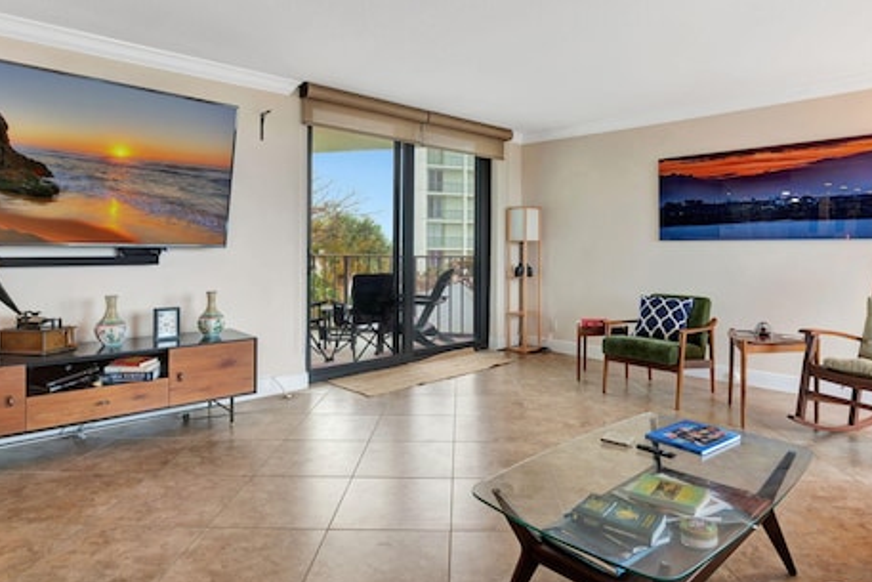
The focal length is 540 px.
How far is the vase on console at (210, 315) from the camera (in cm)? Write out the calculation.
Endpoints: (210, 290), (210, 341)
Real size ~ 32.5 cm
Size in pixels = 341 - 290 = 51 px
Depth = focal length * real size / size in pixels = 540 * 32.5 / 51 = 344.1 cm
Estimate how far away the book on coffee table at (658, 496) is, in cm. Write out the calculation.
Endpoints: (629, 480), (708, 506)
Real size ~ 25.7 cm
Size in pixels = sqrt((708 - 629)**2 + (506 - 480)**2) = 83 px
Depth = focal length * real size / size in pixels = 540 * 25.7 / 83 = 167.2 cm
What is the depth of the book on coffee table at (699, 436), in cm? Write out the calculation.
Endpoints: (645, 435), (741, 440)
Real size ~ 37.4 cm
Size in pixels = sqrt((741 - 645)**2 + (440 - 435)**2) = 96 px
Depth = focal length * real size / size in pixels = 540 * 37.4 / 96 = 210.4 cm
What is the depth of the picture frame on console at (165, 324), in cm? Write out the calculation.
Endpoints: (166, 306), (166, 345)
Real size ~ 23.6 cm
Size in pixels = 345 - 306 = 39 px
Depth = focal length * real size / size in pixels = 540 * 23.6 / 39 = 326.8 cm
